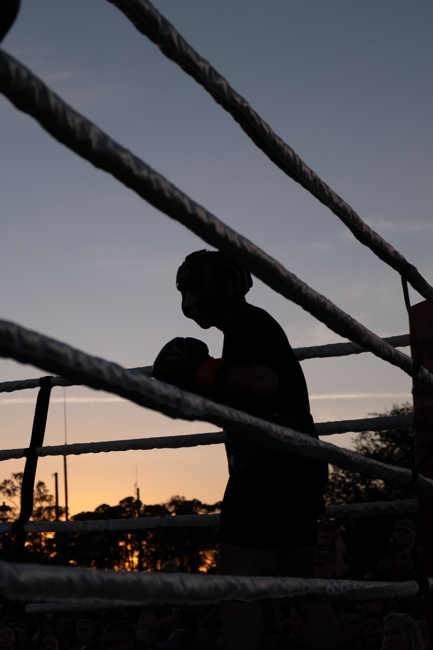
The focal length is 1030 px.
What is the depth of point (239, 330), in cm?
427.2
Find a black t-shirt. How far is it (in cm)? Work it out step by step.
Location: (274, 355)
Endpoints: (254, 306), (274, 452)
Apparent span = √((274 - 254)² + (452 - 306)²) = 147 px
Physical span ≈ 62.0 cm
Depth = focal length × physical span / apparent span = 1030 × 62.0 / 147 = 434.4 cm
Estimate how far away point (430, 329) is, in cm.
458.4
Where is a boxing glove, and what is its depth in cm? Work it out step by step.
Location: (186, 364)
Endpoints: (155, 359), (217, 369)
Apparent span = √((217 - 155)² + (369 - 359)²) = 63 px
Physical span ≈ 26.0 cm
Depth = focal length × physical span / apparent span = 1030 × 26.0 / 63 = 425.1 cm
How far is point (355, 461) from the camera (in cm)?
372.7
